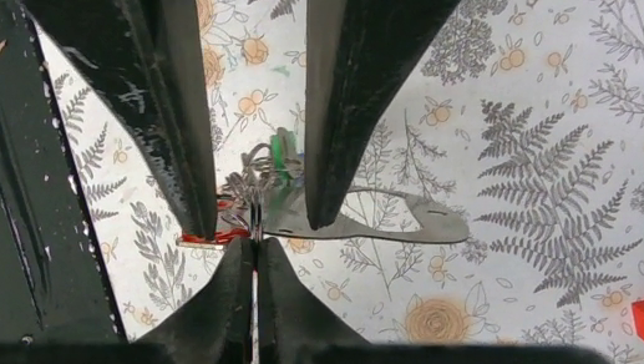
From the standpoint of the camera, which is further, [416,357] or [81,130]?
[81,130]

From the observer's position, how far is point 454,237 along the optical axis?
15.46 inches

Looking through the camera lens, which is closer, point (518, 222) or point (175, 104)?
point (175, 104)

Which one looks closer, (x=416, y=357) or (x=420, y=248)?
(x=416, y=357)

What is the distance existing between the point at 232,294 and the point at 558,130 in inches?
13.41

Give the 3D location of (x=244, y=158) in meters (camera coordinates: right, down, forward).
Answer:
(-0.057, -0.017, 0.388)

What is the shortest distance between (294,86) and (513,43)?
14.9 cm

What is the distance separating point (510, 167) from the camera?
1.274 ft

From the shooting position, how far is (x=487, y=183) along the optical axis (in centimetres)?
39.0

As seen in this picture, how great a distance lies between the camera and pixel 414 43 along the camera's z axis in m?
0.086

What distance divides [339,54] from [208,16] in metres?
0.313

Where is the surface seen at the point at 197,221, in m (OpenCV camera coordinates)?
(-0.028, 0.009, 0.118)

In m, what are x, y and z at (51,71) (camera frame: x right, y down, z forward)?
(-0.202, -0.083, 0.381)

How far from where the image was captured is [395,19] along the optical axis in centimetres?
8.1

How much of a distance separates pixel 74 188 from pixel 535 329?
0.356m

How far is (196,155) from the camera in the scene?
10.8 centimetres

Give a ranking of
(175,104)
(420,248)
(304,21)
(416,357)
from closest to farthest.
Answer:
1. (416,357)
2. (175,104)
3. (304,21)
4. (420,248)

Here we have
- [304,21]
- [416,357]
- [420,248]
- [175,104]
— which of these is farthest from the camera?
[420,248]

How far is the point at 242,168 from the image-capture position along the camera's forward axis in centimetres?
38.6

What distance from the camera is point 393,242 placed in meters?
0.398

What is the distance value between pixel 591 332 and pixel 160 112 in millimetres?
401

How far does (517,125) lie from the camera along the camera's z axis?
384 millimetres

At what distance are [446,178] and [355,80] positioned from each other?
1.019 feet
